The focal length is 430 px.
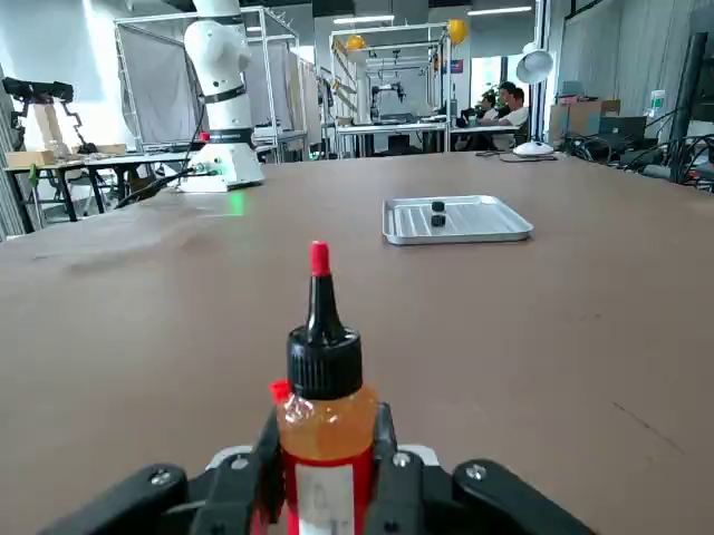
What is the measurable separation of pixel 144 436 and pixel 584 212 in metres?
0.673

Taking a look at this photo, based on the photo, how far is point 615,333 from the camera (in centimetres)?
32.0

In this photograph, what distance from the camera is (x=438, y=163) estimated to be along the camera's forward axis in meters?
1.418

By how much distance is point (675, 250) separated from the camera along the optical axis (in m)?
0.488

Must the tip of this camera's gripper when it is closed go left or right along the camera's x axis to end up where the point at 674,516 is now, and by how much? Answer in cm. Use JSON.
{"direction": "right", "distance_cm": 13.8}

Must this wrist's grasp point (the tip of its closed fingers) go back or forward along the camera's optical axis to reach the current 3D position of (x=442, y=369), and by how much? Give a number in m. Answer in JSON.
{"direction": "forward", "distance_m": 0.134}

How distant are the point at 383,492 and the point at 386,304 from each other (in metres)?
0.300

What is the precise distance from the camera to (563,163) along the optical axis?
1244 mm

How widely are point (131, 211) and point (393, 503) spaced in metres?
0.990

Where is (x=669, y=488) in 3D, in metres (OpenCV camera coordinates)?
(0.138, 0.097, 0.190)

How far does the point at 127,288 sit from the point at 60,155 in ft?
10.539

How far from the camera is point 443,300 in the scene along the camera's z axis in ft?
1.291

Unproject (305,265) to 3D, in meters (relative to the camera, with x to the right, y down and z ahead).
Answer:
(-0.063, -0.004, 0.510)

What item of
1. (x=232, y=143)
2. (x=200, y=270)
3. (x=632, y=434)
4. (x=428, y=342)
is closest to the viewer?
(x=632, y=434)

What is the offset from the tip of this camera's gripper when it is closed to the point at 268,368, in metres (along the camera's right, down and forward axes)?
(-0.055, 0.015, 0.148)

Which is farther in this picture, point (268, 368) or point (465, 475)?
point (268, 368)

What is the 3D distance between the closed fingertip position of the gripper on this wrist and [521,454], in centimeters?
11.3

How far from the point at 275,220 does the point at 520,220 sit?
1.323ft

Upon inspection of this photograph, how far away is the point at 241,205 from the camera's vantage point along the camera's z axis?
2.979 feet

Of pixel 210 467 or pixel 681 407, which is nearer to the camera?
pixel 210 467

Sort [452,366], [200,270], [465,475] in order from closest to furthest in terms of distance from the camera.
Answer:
[465,475], [452,366], [200,270]

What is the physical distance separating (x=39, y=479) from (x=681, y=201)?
88.6 centimetres

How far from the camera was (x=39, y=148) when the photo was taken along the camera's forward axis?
3.000 m

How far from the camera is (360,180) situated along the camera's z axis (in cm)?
117.1

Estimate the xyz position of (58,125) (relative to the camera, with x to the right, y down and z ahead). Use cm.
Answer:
(-214.1, -103.0, 305.7)

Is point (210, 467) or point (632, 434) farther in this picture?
point (632, 434)

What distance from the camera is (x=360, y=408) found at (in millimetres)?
119
